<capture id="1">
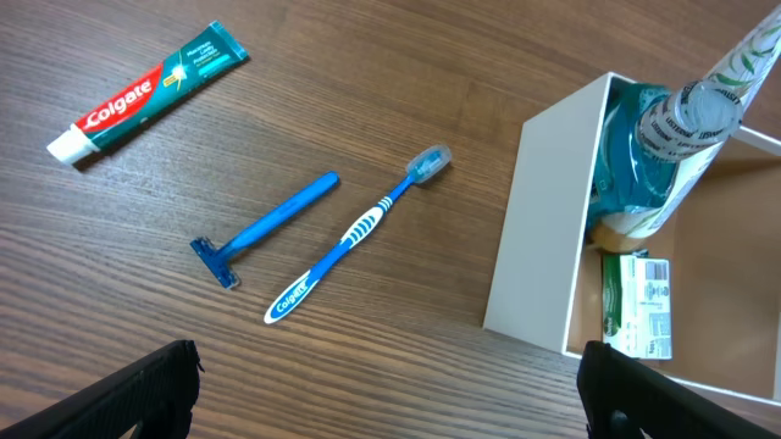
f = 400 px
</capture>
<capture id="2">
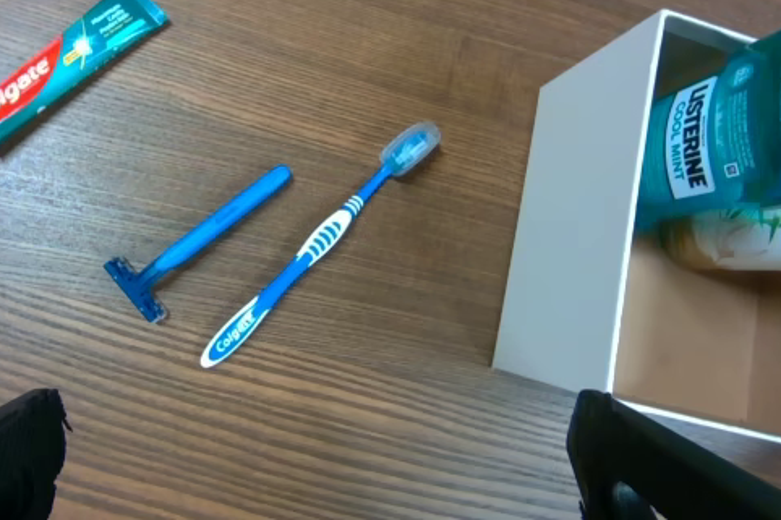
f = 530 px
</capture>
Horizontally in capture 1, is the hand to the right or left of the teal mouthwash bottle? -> left
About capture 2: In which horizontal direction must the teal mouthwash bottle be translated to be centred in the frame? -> left
